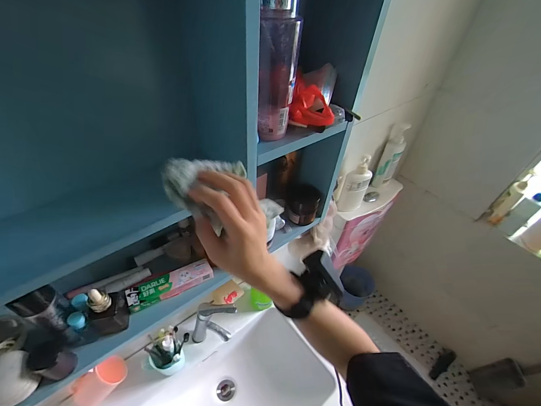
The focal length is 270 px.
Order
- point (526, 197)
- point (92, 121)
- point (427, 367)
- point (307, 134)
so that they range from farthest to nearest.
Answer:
point (427, 367)
point (526, 197)
point (92, 121)
point (307, 134)

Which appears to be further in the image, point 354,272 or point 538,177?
point 354,272

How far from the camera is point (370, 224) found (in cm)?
107.2

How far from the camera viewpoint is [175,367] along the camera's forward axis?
750 mm

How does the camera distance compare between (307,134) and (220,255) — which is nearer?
(220,255)

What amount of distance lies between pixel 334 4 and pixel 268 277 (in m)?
0.396

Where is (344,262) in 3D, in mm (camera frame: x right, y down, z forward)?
(331, 265, 1188)

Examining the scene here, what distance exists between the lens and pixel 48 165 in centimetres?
54.5

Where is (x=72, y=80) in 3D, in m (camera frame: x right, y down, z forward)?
(-0.401, -0.250, 0.550)

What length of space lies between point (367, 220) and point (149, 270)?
2.649 ft

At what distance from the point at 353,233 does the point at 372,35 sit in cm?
80.4

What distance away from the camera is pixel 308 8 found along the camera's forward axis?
41.0 centimetres

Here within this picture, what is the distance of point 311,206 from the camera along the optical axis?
0.621 m

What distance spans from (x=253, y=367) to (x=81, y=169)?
776 millimetres

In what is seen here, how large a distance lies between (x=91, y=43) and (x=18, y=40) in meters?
0.114

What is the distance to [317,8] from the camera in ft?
1.336

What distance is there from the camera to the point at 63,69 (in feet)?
1.751

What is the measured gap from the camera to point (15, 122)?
495 mm

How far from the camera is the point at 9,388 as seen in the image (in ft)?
1.153

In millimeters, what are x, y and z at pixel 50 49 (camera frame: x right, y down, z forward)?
(-414, -290, 510)

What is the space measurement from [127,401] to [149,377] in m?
0.070

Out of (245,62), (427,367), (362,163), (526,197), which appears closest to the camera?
(245,62)

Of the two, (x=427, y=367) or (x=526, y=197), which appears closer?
(x=526, y=197)
